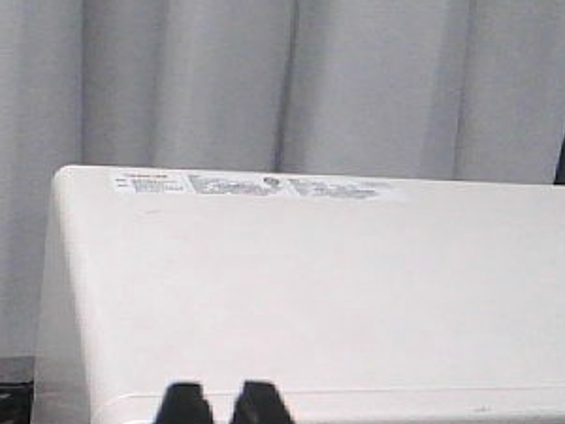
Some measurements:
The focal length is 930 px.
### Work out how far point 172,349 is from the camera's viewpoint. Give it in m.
It's 0.306 meters away.

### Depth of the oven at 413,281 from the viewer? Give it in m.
The camera is 0.386 meters from the oven at 413,281.

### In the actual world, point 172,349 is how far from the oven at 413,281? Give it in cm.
About 12.2 centimeters.

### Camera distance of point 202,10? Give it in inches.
The depth is 23.2 inches.

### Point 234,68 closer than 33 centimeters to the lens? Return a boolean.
false

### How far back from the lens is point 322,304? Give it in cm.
Roughly 35.3 centimeters.

